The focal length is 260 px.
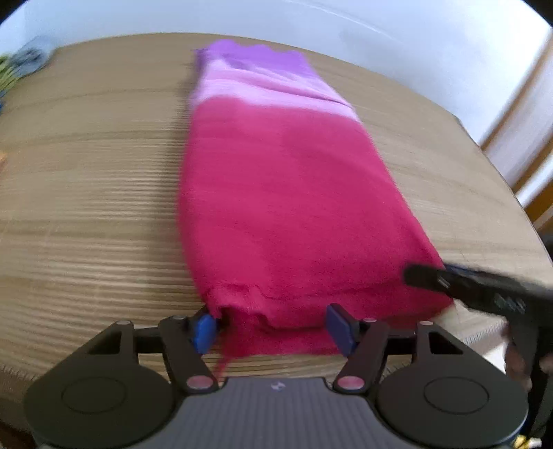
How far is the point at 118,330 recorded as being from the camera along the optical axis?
7.9 cm

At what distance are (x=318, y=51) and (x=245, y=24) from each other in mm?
242

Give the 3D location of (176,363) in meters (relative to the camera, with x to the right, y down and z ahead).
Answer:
(-0.029, 0.038, 0.065)

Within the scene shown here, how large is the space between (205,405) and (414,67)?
103.6cm

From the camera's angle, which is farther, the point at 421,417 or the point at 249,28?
the point at 249,28

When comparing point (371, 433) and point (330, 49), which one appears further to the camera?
point (330, 49)

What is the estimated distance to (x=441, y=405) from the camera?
0.041 metres

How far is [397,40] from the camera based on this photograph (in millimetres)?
595

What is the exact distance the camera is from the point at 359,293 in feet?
0.574

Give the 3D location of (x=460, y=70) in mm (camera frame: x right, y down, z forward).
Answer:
(727, -651, 648)

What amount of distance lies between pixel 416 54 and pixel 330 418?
101.9 cm

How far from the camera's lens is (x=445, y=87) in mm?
723

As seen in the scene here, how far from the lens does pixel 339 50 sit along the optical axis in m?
0.640

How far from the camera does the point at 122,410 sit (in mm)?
40

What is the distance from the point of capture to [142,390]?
0.162 feet

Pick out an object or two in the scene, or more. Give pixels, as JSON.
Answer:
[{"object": "long folded garment", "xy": [283, 193]}, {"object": "woven mat", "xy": [90, 193]}]

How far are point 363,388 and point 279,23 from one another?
836 mm

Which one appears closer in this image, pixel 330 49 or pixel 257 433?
pixel 257 433
